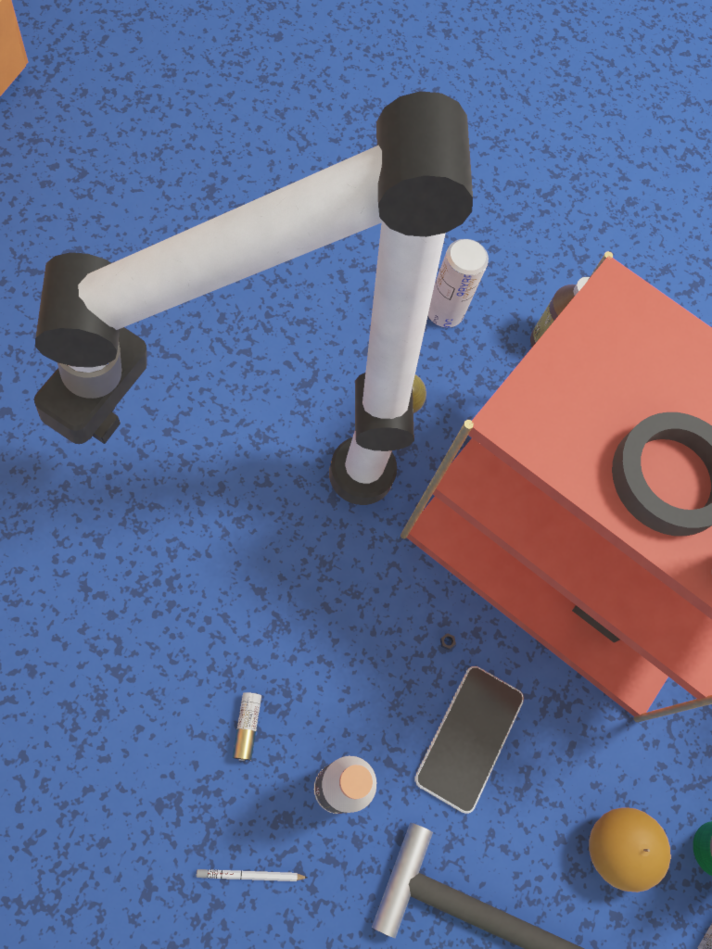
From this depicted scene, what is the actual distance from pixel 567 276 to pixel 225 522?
0.604 metres

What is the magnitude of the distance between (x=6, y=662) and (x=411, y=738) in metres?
0.459

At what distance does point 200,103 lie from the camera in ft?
4.268

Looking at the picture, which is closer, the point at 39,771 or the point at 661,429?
the point at 661,429

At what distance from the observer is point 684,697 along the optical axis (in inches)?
42.02

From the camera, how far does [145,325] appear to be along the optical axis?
1.158 meters

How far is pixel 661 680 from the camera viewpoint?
105.3 cm

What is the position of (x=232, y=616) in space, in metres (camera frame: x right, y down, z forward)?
(-0.144, 0.165, 1.035)

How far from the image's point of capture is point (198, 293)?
66.2cm

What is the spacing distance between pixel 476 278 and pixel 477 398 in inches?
6.36

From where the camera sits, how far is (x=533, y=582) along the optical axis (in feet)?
3.537

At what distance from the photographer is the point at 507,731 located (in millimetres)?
1018

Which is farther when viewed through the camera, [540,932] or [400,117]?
[540,932]

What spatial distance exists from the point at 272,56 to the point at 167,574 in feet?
2.683

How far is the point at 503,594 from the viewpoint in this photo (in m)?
1.068

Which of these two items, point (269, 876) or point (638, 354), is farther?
point (269, 876)

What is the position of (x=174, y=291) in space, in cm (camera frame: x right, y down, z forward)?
(-13.4, -13.5, 65.6)
